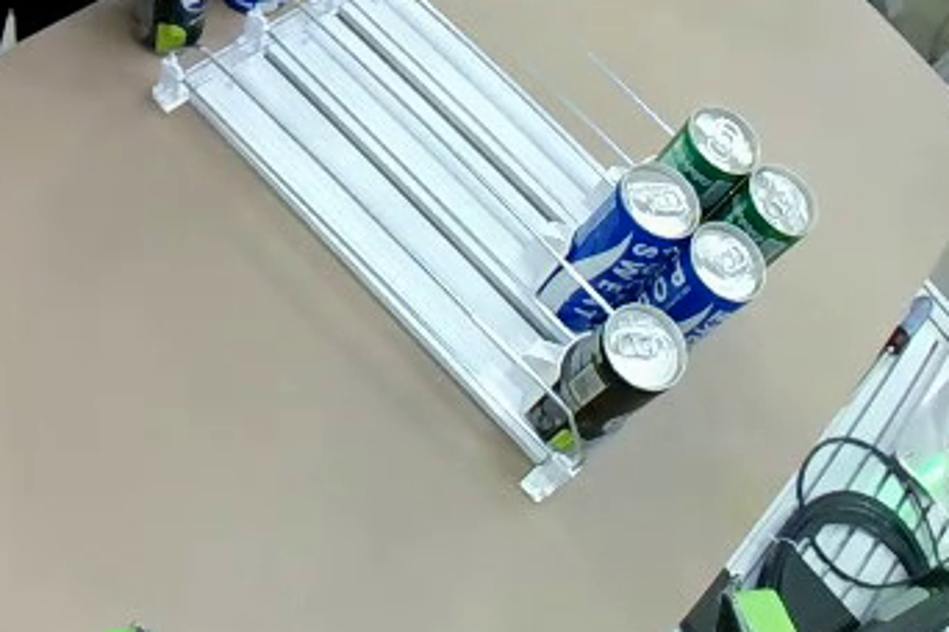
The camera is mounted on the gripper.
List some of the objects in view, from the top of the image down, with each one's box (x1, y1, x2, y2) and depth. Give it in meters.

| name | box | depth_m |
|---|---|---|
| green soda can | [655, 108, 758, 216] | 0.588 |
| blue soda can | [538, 164, 699, 333] | 0.554 |
| green soda can | [716, 166, 816, 263] | 0.580 |
| blue soda can | [649, 222, 766, 346] | 0.550 |
| black soda can | [527, 302, 688, 452] | 0.534 |

